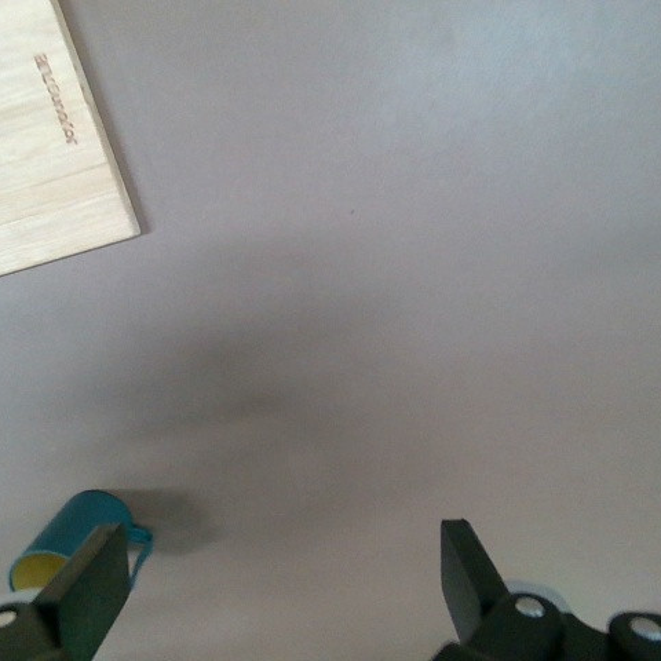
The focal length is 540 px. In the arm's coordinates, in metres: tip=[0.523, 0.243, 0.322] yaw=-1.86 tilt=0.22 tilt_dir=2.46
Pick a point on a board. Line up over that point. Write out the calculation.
Board: pixel (22, 192)
Where the gripper would land: (336, 282)
Offset right in the picture ~ -0.276 m
Offset up in the picture ~ 0.084 m
Picture right, in the arm's axes = (cos(yaw), sin(yaw)) = (cos(-1.86), sin(-1.86)) = (-0.285, -0.958)
Picture up, in the arm's axes = (-sin(yaw), cos(yaw)) = (0.958, -0.285)
Move = offset right * picture right + offset up * picture up = -0.276 * (-0.285, -0.958) + 0.084 * (0.958, -0.285) = (0.159, 0.240) m
New position = tip + move = (0.523, 0.243) + (0.159, 0.240) = (0.682, 0.483) m
Length of the move = sqrt(0.159**2 + 0.240**2) = 0.288 m
Lined up to begin with (within 0.02 m)? 0.288 >= 0.02, so no
